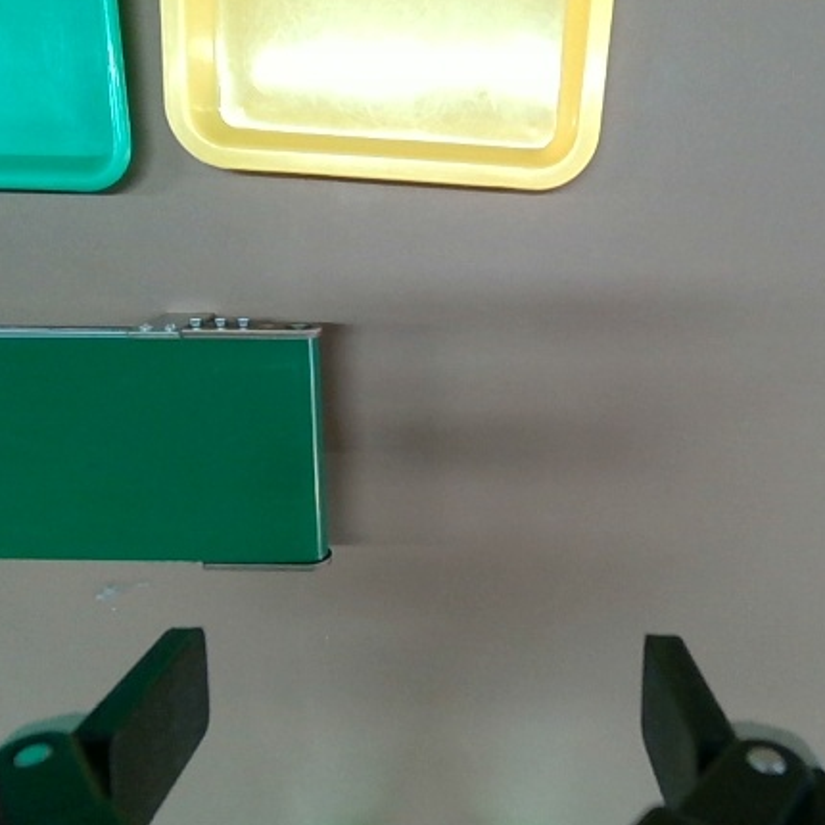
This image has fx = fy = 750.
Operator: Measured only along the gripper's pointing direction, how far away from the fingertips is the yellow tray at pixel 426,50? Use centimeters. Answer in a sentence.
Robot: The approach depth from the fingertips to the yellow tray at pixel 426,50 is about 32.9 centimeters.
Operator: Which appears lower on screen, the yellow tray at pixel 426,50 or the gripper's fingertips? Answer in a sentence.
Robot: The gripper's fingertips are lower in the frame.
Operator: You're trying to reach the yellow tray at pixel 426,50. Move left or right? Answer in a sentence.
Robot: To line up with the yellow tray at pixel 426,50, the gripper must shift left.
